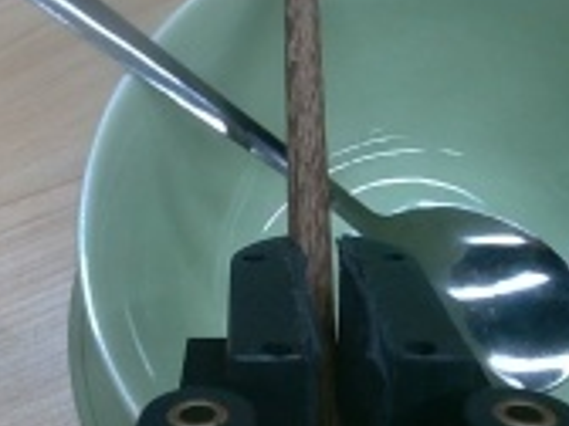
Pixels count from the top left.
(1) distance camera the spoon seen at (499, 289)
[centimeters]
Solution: 14.8
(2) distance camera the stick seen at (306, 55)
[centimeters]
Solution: 11.8
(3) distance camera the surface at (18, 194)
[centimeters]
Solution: 21.0
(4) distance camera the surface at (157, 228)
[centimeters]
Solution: 14.5
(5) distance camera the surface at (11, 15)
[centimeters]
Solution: 24.0
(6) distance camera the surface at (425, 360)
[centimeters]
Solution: 7.7
